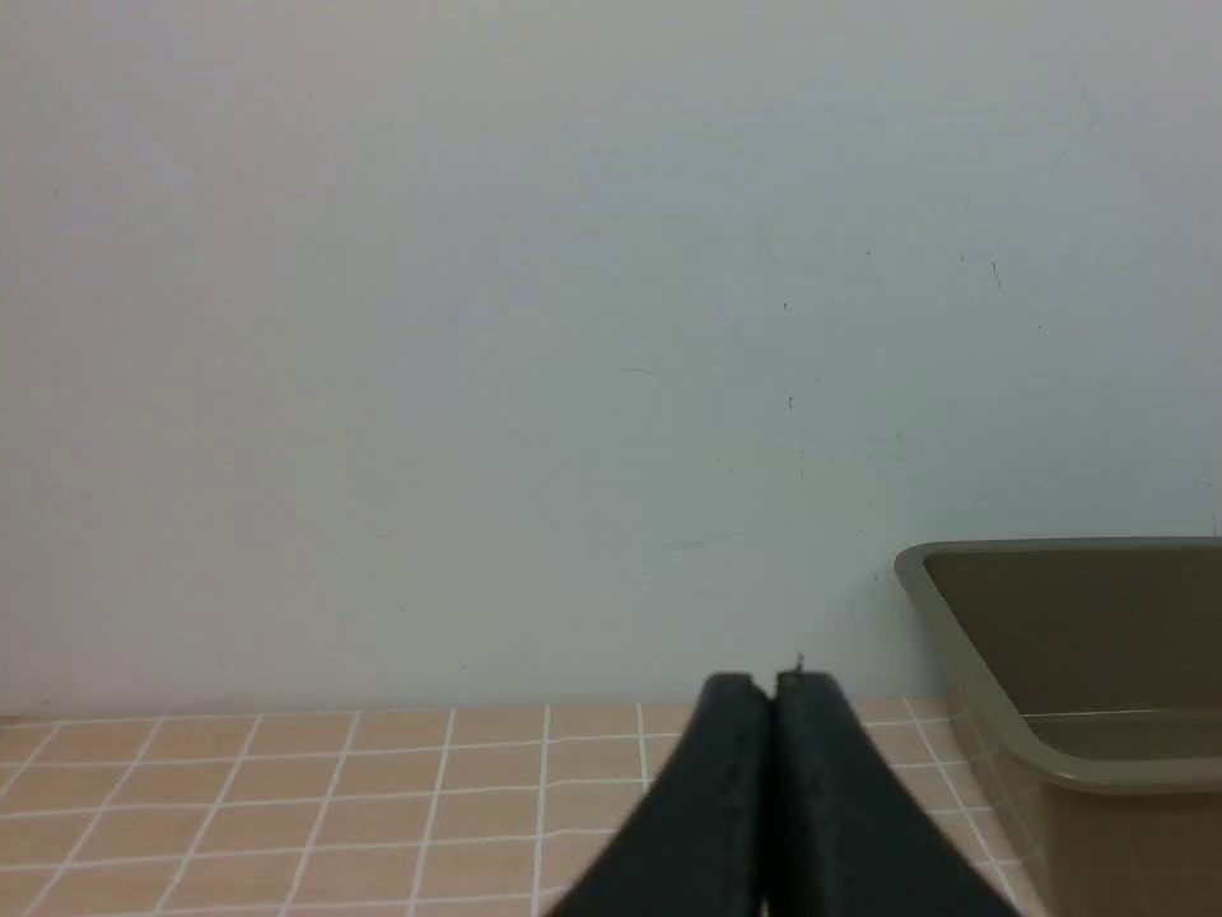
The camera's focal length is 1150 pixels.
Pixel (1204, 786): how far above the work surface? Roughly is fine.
0.10 meters
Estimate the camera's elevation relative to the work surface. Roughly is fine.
0.30 meters
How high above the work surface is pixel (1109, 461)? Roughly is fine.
0.14 meters
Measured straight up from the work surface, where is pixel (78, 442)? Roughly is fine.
0.14 meters
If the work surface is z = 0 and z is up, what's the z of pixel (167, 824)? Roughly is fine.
0.00 meters
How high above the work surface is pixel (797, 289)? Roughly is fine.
0.22 meters
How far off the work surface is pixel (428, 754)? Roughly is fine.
0.00 meters
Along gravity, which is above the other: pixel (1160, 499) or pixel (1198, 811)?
pixel (1160, 499)
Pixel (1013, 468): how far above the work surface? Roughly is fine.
0.13 meters
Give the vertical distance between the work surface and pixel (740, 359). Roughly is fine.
0.19 meters
